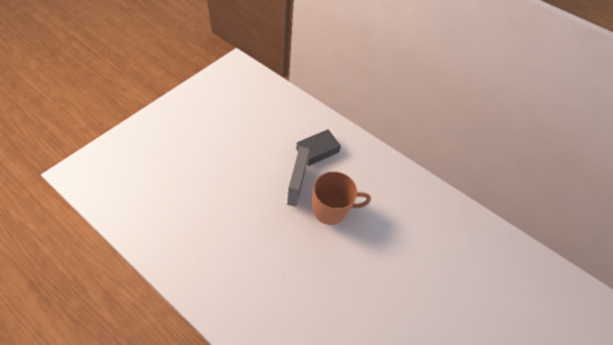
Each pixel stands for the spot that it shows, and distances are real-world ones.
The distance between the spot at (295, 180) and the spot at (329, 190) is 3.8 inches.
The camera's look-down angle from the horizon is 57°.
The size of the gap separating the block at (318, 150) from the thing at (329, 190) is 3.0 inches.
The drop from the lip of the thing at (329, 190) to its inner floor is 3.2 inches.
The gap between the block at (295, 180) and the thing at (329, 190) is 1.1 inches.
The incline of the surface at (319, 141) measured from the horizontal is 0°.
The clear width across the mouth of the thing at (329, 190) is 3.3 inches.
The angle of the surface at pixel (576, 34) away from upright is 0°.
